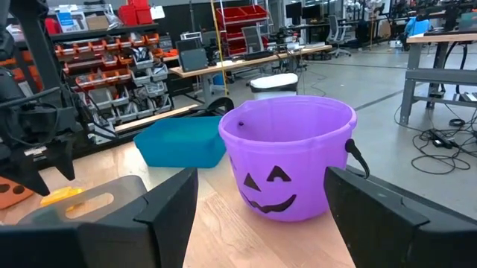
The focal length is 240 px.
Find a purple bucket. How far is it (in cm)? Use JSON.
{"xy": [285, 133], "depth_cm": 40.4}
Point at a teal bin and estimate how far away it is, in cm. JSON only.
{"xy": [181, 142], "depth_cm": 47.0}
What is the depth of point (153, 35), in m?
2.052
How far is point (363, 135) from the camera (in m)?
2.192
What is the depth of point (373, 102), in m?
2.886
